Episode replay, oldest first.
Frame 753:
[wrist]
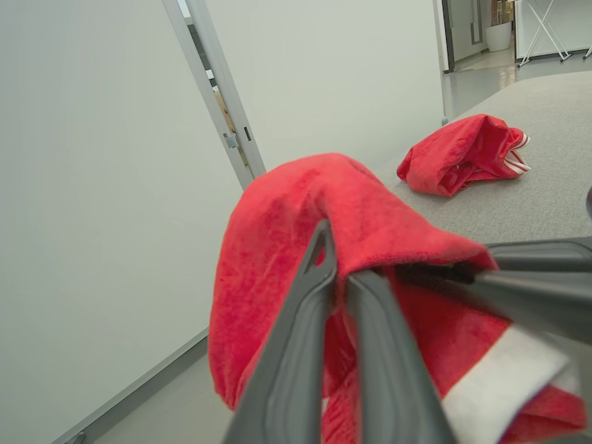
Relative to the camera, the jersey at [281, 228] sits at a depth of 11.2 cm.
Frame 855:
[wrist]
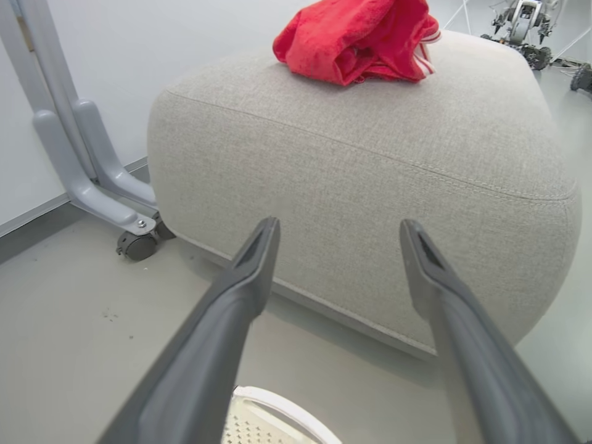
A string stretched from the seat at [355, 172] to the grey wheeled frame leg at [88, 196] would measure 54.9 cm.
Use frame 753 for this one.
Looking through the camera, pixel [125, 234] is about 65.7 cm away.
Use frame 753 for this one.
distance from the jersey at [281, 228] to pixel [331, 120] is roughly 86.1 cm
